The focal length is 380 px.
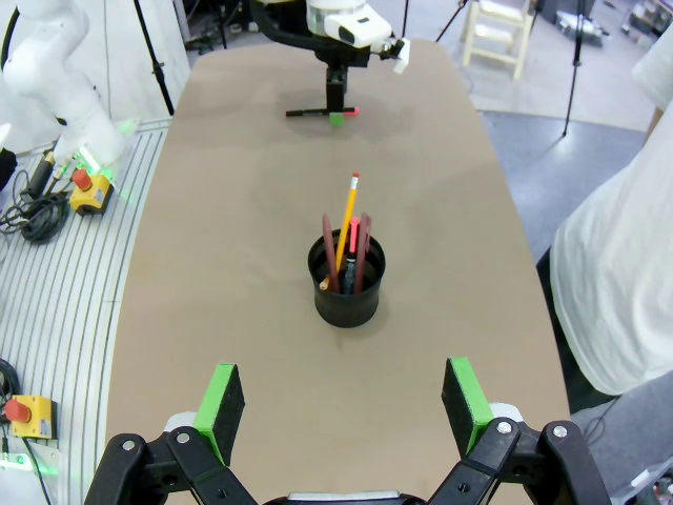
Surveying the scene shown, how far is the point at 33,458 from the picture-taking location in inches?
17.99

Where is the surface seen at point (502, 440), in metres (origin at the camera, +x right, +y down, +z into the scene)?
(0.043, 0.046, 0.086)

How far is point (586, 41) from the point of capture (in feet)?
8.748

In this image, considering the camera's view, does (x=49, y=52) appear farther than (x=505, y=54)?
No

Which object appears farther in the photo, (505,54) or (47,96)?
(505,54)

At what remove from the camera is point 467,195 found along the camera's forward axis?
571 mm

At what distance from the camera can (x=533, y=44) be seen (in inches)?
99.28

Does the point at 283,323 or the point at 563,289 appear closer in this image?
the point at 283,323

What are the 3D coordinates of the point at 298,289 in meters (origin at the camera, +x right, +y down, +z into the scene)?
(-0.051, 0.033, 0.499)

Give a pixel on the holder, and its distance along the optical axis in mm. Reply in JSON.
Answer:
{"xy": [347, 307], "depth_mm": 422}

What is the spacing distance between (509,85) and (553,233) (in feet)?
3.860

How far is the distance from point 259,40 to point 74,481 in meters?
2.856

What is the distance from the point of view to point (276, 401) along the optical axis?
1.404ft

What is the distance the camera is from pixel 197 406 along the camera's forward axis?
424 mm

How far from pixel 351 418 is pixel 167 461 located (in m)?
0.359

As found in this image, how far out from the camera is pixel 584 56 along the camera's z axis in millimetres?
2495

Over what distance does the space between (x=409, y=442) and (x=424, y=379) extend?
3.08 inches

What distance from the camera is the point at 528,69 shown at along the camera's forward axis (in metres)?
2.306
